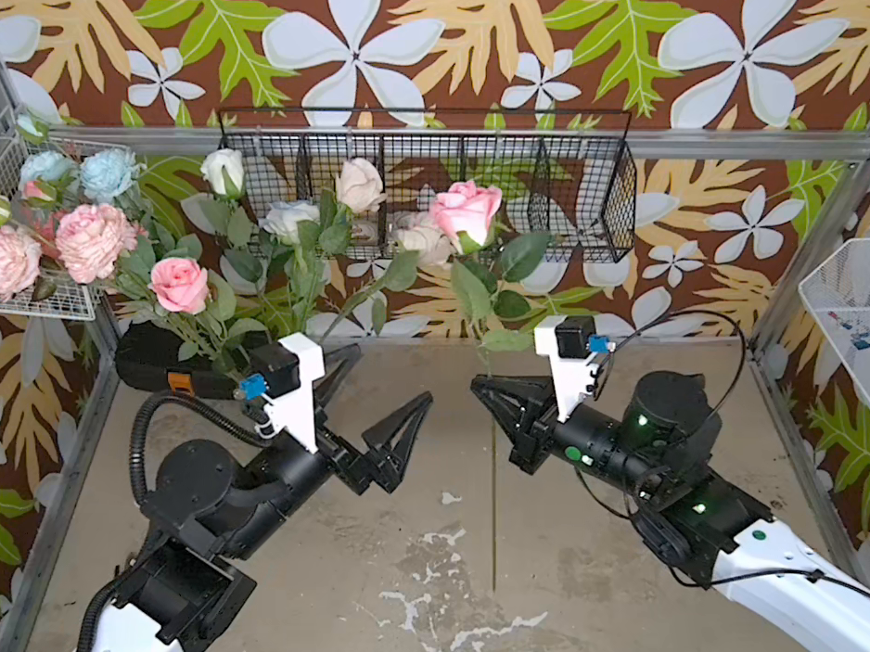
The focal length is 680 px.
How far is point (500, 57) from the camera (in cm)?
88.0
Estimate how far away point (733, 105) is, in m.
0.931
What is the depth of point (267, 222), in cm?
82.8
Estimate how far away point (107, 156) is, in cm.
74.0
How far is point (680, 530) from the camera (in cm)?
56.1
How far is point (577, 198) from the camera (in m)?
1.031
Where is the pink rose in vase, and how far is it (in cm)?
(183, 286), 64.7 cm
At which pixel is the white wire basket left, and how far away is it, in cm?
(31, 226), 63.4 cm
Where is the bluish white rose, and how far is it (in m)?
(282, 218), 0.816 m
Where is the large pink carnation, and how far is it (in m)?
(92, 239), 0.624 m
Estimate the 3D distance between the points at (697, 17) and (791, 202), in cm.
36.0
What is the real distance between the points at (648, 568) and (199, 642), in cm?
66.8
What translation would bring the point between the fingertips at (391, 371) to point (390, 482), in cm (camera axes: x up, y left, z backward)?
-9.4, 0.0, 4.2
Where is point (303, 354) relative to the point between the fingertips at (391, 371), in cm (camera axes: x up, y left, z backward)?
0.7, 6.5, 9.4
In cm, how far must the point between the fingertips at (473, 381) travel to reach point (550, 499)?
14.0
